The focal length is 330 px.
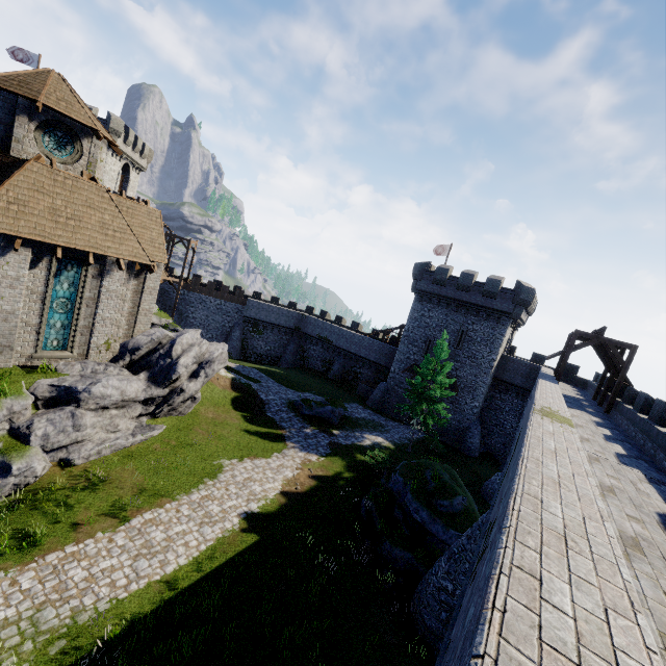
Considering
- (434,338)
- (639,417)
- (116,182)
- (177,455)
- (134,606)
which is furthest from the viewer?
(116,182)

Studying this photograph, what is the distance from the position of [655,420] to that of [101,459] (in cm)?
2451

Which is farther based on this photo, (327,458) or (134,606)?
(327,458)

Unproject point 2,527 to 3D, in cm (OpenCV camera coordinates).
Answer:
(-1177, 692, 1187)

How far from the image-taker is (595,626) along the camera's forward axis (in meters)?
2.15

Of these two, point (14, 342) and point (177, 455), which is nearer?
point (14, 342)

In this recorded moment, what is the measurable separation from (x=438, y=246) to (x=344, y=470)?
101 ft

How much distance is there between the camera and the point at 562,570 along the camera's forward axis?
8.55ft

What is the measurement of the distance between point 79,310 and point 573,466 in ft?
66.0

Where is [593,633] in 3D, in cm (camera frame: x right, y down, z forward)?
(164, 189, 209)

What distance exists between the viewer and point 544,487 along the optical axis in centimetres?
408

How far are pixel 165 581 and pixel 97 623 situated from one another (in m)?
2.24

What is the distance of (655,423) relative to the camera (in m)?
13.5

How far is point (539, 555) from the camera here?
2.72 meters

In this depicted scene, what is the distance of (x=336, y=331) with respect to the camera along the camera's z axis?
4569 centimetres

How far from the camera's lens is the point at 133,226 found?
67.6ft

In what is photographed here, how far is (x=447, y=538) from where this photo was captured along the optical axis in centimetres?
1593

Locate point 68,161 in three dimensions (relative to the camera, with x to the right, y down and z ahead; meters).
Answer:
(-13.87, -8.96, 17.44)

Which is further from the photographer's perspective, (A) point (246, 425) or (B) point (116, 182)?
(B) point (116, 182)

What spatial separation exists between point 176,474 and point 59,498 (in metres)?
4.78

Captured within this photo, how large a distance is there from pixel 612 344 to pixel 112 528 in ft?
87.7

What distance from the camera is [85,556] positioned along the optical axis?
11930mm

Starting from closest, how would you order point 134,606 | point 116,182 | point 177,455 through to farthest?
point 134,606, point 177,455, point 116,182
